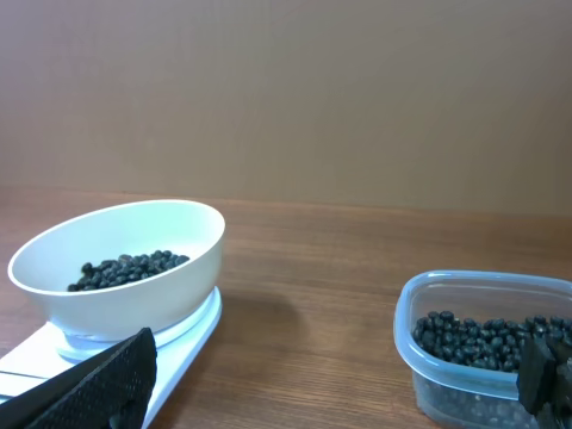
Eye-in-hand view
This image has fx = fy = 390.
How far is the white bowl at (174, 225) laterally from where the fingertips are (centimetres)? left: 18.3
How far is the scale at (53, 350) from the end effector fingertips (centimetres)? 34.4
What depth does the camera see the white bowl at (174, 225) at (centimetres)? 41.2
